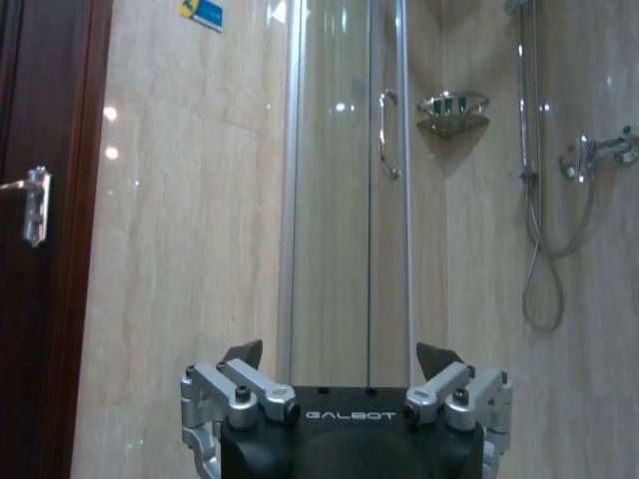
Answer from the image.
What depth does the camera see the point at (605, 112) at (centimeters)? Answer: 106.8 cm or so.
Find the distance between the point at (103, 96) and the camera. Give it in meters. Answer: 0.787 m, roughly.
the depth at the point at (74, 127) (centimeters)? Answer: Depth: 75.7 cm.
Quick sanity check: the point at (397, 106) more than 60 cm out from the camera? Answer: Yes
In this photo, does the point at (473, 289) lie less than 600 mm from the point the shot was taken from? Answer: No
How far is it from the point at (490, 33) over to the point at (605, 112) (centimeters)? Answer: ~53.9 cm
